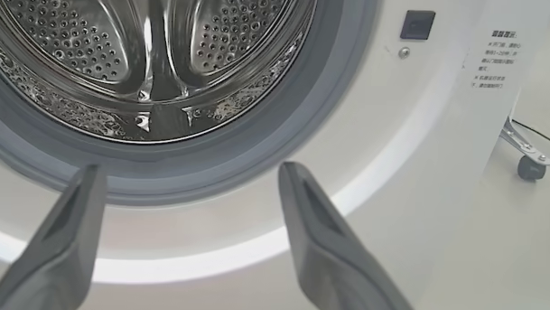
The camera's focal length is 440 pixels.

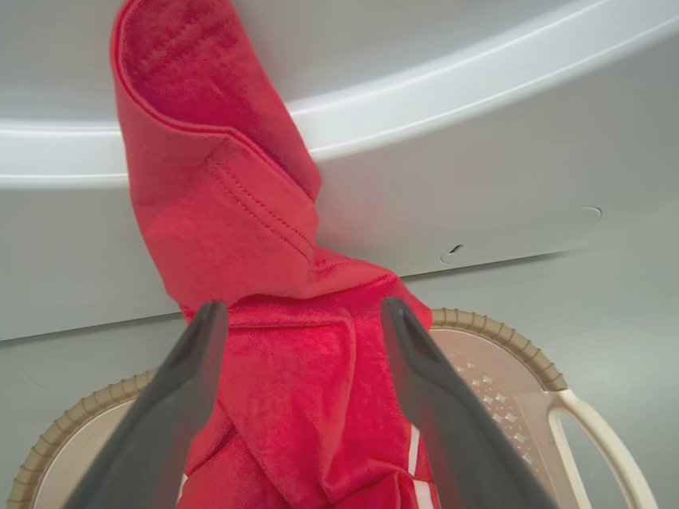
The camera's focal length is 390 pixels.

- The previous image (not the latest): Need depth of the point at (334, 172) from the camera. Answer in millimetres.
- 365 millimetres.
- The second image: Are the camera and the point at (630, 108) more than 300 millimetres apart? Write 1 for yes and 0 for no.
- 0
